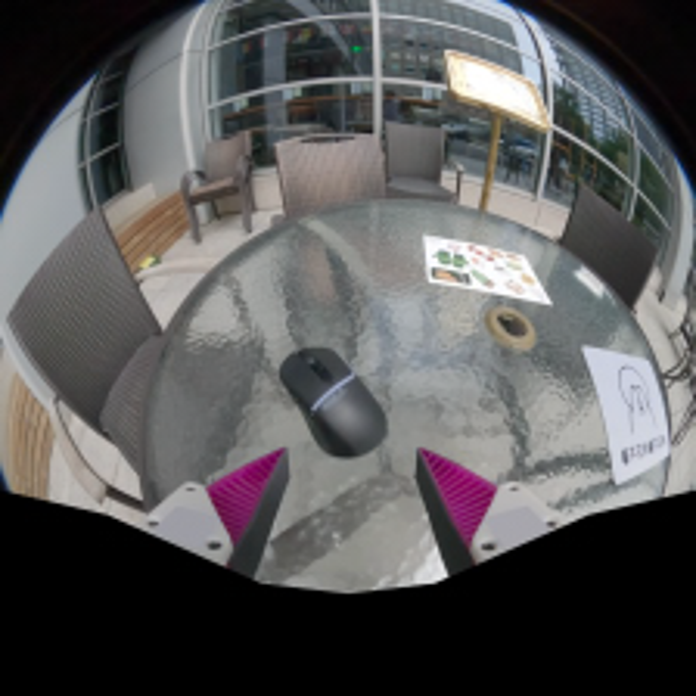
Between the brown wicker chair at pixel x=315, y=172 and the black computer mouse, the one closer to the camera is the black computer mouse.
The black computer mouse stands 3.9 centimetres high.
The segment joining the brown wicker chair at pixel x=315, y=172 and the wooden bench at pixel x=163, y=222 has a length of 207.8 centimetres.
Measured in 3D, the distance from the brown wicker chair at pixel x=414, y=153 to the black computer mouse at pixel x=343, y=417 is 239.7 centimetres.
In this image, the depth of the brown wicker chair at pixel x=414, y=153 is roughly 181.3 centimetres.
